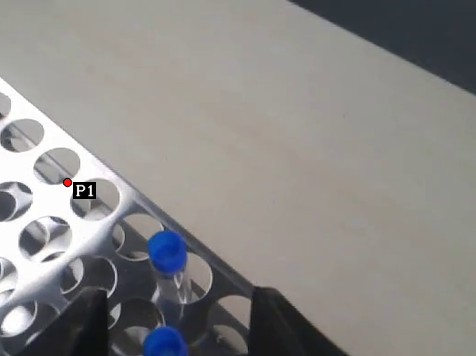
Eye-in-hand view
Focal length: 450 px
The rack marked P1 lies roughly 10.4 centimetres from the fingertips.
